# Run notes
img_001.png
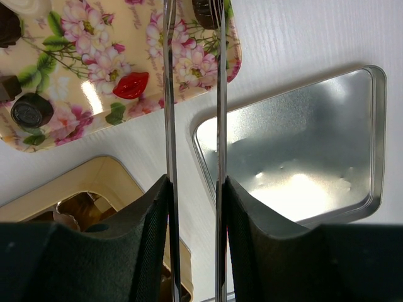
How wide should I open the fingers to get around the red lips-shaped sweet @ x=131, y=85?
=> 0.8 inches
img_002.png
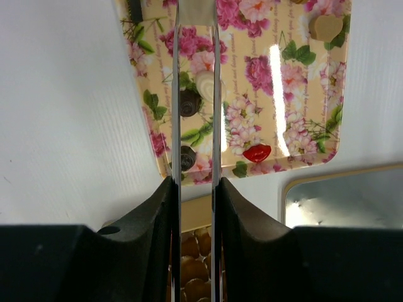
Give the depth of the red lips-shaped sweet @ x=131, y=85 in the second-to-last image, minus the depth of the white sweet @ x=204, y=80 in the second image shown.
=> -1.8 inches
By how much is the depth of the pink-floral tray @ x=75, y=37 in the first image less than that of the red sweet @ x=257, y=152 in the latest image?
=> 4.0 inches
